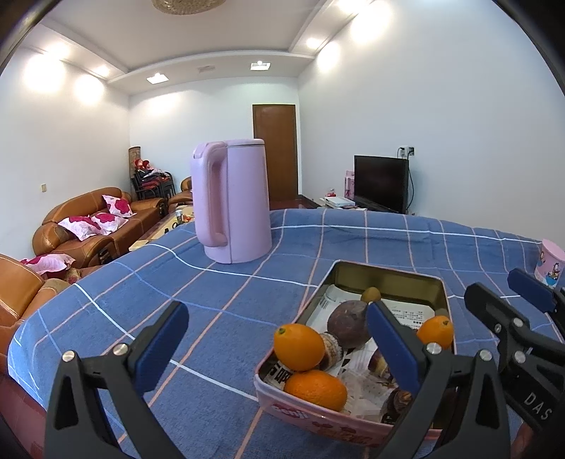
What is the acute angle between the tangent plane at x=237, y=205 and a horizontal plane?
90 deg.
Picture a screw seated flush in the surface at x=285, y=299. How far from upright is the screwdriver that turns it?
0 deg.
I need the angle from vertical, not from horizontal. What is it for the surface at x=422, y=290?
3 deg.
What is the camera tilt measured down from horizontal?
20 deg.
